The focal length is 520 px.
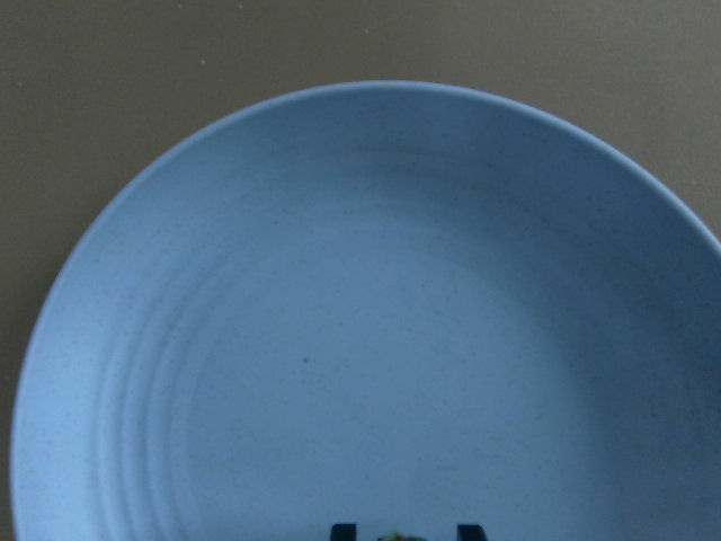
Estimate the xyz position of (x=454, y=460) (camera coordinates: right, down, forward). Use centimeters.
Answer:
(3.0, 6.2, 16.8)

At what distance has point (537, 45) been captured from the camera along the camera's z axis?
0.17m

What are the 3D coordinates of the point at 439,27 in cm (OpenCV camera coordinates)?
(2.7, -8.2, 17.7)

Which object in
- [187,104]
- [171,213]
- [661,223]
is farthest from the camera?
[187,104]

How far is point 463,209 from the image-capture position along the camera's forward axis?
0.553 ft

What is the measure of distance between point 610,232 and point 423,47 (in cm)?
8.7

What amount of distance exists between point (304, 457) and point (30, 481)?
84 millimetres

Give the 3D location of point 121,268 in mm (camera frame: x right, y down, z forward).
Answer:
(-78, 0, 168)

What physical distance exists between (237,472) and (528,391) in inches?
3.99

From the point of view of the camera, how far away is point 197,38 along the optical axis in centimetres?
19.0

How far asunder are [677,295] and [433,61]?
0.348 feet

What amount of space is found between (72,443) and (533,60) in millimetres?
196

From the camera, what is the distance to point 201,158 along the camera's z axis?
16.1 centimetres

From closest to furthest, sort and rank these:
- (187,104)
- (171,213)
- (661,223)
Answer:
(661,223) → (171,213) → (187,104)

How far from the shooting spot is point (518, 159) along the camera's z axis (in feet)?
0.51

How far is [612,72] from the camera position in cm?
16.8

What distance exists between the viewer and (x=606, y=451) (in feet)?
0.53

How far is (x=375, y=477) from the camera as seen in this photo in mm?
172

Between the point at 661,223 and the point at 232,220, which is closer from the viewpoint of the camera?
the point at 661,223

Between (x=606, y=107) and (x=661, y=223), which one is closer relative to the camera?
(x=661, y=223)

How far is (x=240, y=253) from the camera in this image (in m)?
0.18

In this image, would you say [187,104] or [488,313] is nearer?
[488,313]
